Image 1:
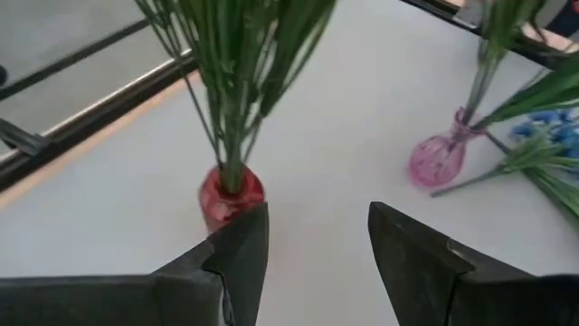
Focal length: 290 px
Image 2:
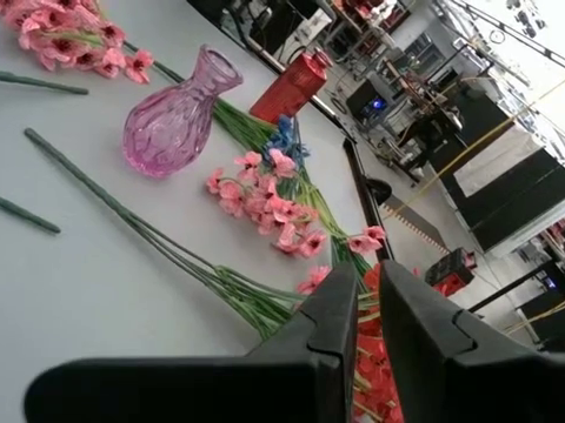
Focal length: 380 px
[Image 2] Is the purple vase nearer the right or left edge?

left

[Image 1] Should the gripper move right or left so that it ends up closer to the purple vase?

right

